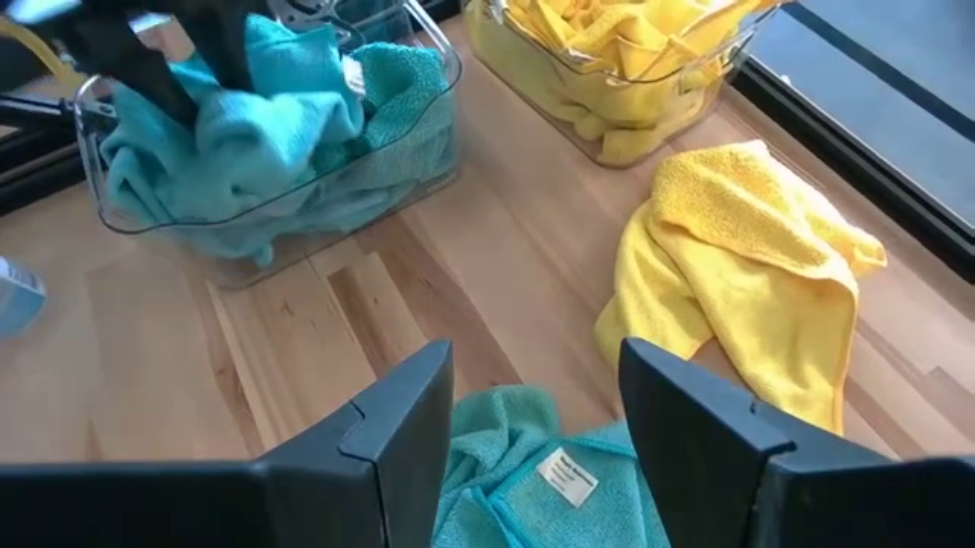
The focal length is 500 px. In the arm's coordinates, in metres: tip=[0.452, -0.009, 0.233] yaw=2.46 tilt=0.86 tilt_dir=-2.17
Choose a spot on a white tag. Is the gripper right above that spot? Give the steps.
White tag: pixel (573, 481)
Where the gripper would land: (547, 473)
Error right in the picture ≈ 0.015 m
Error up in the picture ≈ -0.004 m
Picture right, in the arm's axes = (cos(yaw), sin(yaw)) = (cos(2.46), sin(2.46)) = (-0.777, 0.630)
Picture up, in the arm's axes = (-sin(yaw), cos(yaw)) = (-0.630, -0.777)
Move = error right · picture right + error up · picture up = 0.015 · (-0.777, 0.630) + (-0.004) · (-0.630, -0.777) = (-0.009, 0.013) m
Goal = tip + move = (0.452, -0.009) + (-0.009, 0.013) = (0.443, 0.004) m
Length of the move = √((-0.009)² + 0.013²) = 0.016 m
Lined up (within 0.02 m)? 0.016 < 0.02, so yes
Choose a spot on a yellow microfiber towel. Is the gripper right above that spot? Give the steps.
Yellow microfiber towel: pixel (742, 259)
Where the gripper would land: (547, 473)
Error right in the picture ≈ 0.147 m
Error up in the picture ≈ 0.145 m
Picture right, in the arm's axes = (cos(yaw), sin(yaw)) = (cos(2.46), sin(2.46)) = (-0.777, 0.630)
Picture up, in the arm's axes = (-sin(yaw), cos(yaw)) = (-0.630, -0.777)
Move = error right · picture right + error up · picture up = 0.147 · (-0.777, 0.630) + 0.145 · (-0.630, -0.777) = (-0.206, -0.020) m
Goal = tip + move = (0.452, -0.009) + (-0.206, -0.020) = (0.246, -0.029) m
Length of the move = √((-0.206)² + (-0.020)²) = 0.207 m
Lined up (within 0.02 m)? 0.207 ≥ 0.02, so no
